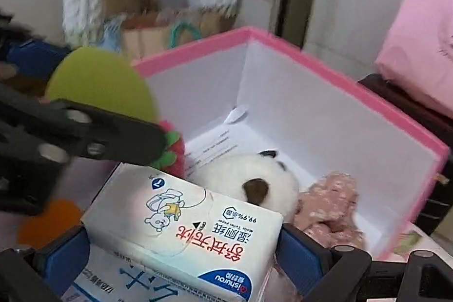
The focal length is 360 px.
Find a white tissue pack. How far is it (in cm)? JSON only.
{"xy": [208, 242], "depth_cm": 12.3}
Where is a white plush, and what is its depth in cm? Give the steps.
Position in the image: (236, 176)
Endpoints: (215, 160), (298, 194)
Size in the image = √((298 − 215)² + (194 − 160)²) = 90 px
Actual size ≈ 6.3 cm
Distance from the camera = focal length × actual size / size in the image = 360 × 6.3 / 90 = 25.2 cm
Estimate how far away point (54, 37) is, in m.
1.482
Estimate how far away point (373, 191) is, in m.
0.277
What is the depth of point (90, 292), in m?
0.220
